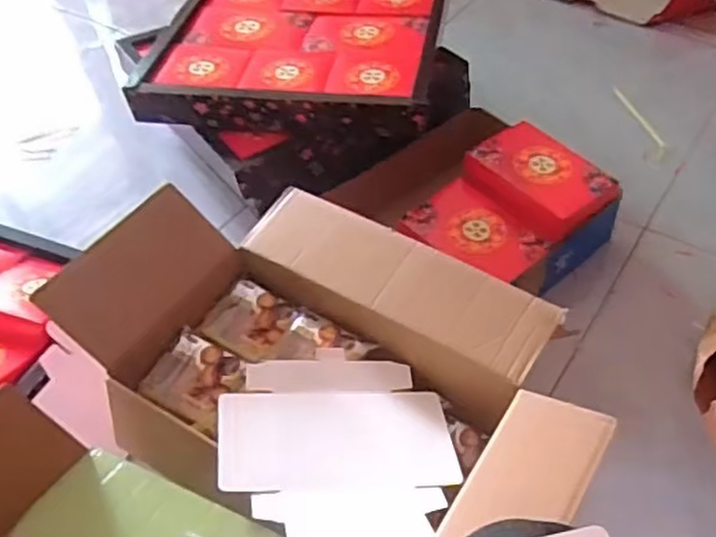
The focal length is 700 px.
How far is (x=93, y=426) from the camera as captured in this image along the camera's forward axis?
94.9 centimetres

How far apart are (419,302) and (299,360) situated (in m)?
0.146

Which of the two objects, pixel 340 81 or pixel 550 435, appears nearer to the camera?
pixel 550 435

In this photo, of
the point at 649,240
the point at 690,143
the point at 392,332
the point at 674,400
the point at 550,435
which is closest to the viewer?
the point at 550,435

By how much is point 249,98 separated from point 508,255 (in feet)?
1.445

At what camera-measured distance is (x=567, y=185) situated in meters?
1.002

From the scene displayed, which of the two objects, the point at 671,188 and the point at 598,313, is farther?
the point at 671,188

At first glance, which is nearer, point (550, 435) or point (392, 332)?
point (550, 435)

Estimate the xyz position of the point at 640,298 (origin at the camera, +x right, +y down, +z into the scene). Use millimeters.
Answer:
(436, 46, 1036)

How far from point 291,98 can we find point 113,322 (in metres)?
0.428

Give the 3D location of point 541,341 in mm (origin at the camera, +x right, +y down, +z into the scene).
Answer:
(195, 78, 723)

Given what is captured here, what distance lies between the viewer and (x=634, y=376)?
3.065 feet

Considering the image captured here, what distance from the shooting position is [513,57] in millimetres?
1516

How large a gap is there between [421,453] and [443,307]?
0.160 metres

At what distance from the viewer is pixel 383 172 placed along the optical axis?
132.5 centimetres

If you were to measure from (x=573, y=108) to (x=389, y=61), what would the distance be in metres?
0.470

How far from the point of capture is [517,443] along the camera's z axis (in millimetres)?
633

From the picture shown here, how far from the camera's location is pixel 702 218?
1.145m

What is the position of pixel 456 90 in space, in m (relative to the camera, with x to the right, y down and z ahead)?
(0.174, -0.308, 1.230)

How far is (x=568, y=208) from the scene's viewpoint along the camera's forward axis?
38.94 inches

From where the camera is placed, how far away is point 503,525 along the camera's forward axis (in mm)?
384

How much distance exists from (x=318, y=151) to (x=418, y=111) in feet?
0.654

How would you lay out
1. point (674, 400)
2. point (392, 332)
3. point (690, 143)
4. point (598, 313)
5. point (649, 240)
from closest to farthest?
point (392, 332) → point (674, 400) → point (598, 313) → point (649, 240) → point (690, 143)
